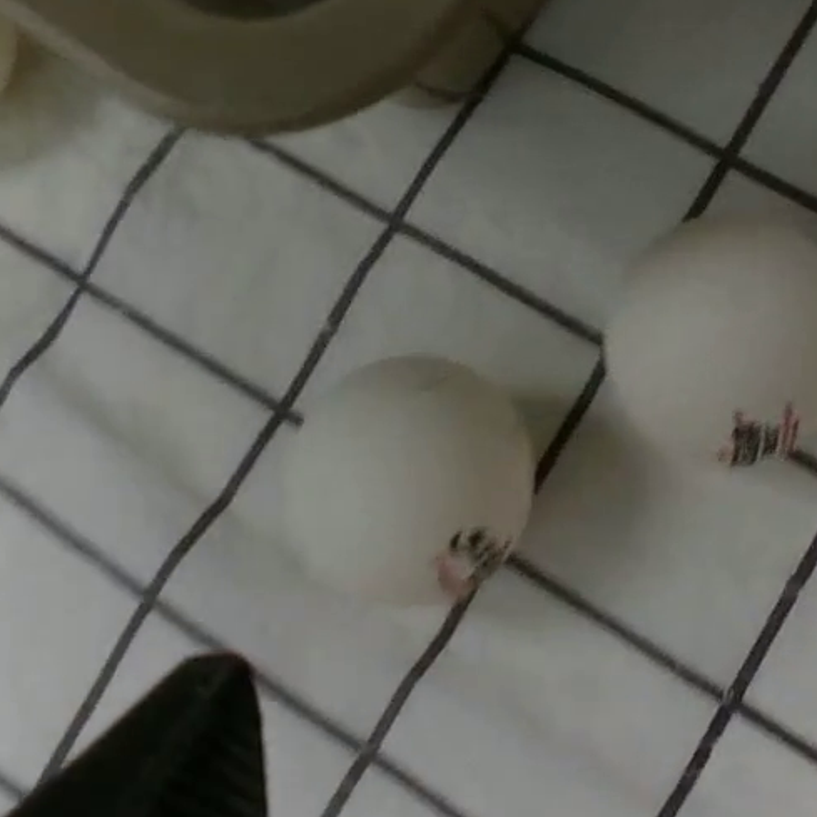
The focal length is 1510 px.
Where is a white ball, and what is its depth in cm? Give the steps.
Location: (406, 468)
Opposite edges: (286, 479), (532, 479)
Size in pixels = 532 - 286 = 246 px
Actual size ≈ 4.1 cm
Distance from the camera = focal length · actual size / size in pixels = 1510 · 4.1 / 246 = 25.2 cm
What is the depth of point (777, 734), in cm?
25.5
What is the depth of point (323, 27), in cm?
20.5
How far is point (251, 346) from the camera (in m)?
0.293
